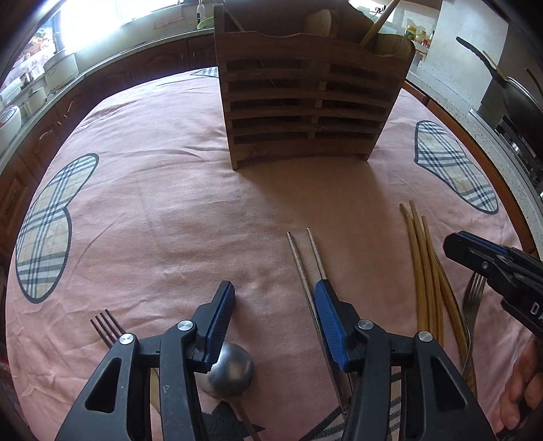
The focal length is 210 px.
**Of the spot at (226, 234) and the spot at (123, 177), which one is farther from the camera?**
The spot at (123, 177)

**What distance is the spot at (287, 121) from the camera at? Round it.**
Roughly 7 inches

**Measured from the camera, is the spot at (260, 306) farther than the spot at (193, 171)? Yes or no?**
No

